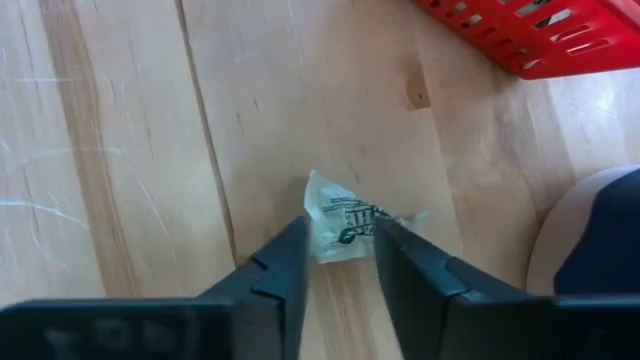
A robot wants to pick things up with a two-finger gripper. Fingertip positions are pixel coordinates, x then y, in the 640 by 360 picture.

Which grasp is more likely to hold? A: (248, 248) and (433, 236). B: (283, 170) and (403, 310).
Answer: A

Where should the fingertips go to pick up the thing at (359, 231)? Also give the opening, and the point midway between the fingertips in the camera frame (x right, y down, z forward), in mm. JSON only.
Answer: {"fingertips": [[276, 263], [410, 194]], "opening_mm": 52, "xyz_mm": [10, 17, 113]}

